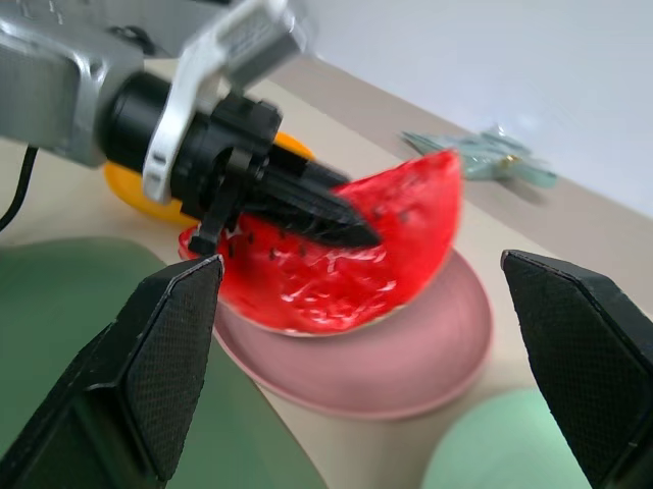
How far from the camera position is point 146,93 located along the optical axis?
0.624ft

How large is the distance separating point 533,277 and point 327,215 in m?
0.12

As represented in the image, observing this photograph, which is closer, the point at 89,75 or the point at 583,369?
the point at 583,369

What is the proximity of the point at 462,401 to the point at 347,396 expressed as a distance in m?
0.07

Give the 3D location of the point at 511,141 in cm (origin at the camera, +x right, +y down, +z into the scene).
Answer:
(28.5, -15.4, 60.8)

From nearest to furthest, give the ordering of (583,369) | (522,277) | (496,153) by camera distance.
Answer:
(583,369) → (522,277) → (496,153)

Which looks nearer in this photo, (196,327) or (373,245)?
(196,327)

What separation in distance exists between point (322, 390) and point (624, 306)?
0.602ft

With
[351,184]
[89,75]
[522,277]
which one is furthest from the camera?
[351,184]

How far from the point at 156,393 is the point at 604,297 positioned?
77 mm

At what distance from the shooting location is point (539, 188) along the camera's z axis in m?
0.52

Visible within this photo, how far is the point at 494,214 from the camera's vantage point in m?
0.44

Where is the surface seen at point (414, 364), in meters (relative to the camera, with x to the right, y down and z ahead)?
(0.057, 0.074, 0.248)

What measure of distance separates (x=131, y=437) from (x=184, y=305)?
0.02 metres

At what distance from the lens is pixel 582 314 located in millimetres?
71

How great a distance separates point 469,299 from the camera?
0.30m

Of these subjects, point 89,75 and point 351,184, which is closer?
point 89,75

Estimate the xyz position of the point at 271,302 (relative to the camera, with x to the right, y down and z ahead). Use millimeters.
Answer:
(-29, 34, 232)

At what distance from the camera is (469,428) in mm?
211

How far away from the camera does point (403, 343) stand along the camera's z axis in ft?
0.86

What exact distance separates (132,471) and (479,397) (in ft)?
0.72

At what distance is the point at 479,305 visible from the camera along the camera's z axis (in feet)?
0.97

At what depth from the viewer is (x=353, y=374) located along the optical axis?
23.8 centimetres
